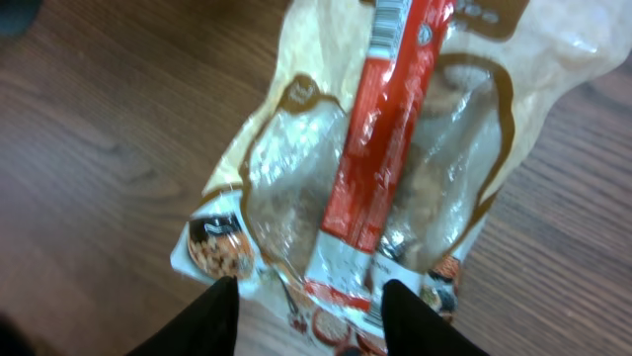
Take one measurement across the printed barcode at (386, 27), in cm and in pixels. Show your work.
Real size ~ 1.3 cm
Opposite edges: (373, 25), (402, 30)
Size in pixels = sqrt((402 - 373)**2 + (30 - 25)**2) = 29 px
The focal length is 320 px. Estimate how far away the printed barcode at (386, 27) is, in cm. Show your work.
Depth = focal length * real size / size in pixels = 320 * 1.3 / 29 = 14.3 cm
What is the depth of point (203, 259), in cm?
17.4
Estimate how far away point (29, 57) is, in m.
0.27
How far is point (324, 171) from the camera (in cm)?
15.9
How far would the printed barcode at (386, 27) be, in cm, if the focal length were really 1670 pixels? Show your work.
Depth = focal length * real size / size in pixels = 1670 * 1.3 / 29 = 74.9 cm
